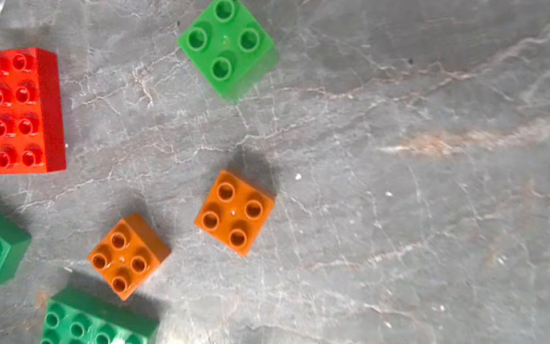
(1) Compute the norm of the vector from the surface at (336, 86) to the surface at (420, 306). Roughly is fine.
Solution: 12 cm.
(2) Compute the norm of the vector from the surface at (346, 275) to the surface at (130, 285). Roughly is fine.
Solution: 12 cm.
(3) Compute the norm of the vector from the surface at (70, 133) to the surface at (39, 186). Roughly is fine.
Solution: 4 cm.
